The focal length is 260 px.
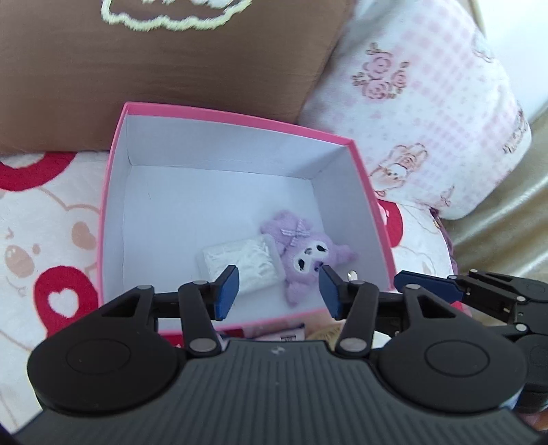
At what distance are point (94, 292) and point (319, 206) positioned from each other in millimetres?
331

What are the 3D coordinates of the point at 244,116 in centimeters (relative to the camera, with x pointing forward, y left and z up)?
(26.0, 3.4, 10.1)

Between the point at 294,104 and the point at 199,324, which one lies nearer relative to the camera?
the point at 199,324

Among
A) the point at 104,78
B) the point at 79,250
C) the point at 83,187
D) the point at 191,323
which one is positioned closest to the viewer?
the point at 191,323

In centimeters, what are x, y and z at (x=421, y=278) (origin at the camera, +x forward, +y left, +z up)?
(18.5, -12.2, -5.7)

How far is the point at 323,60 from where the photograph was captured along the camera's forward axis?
0.873ft

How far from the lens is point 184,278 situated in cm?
26.4

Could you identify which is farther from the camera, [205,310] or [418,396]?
[205,310]

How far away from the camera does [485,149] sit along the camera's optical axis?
403 millimetres

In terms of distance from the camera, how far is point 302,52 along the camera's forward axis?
0.24 meters

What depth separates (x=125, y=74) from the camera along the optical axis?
0.20 metres

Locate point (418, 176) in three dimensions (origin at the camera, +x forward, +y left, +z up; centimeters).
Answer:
(45.1, -28.3, 6.8)

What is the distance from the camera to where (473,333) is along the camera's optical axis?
0.05m

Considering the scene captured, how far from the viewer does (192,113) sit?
0.24 metres

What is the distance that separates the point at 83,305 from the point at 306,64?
0.36m

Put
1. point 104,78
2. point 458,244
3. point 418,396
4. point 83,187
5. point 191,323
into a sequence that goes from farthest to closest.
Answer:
point 458,244, point 83,187, point 104,78, point 191,323, point 418,396

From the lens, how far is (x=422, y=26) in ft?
0.73

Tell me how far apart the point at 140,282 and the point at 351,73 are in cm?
36.4

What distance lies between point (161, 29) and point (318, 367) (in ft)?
0.89

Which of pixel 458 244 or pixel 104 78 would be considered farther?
pixel 458 244

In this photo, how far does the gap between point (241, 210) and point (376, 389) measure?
30.3 cm

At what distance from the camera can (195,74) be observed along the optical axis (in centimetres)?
22.4

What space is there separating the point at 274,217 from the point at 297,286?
102mm
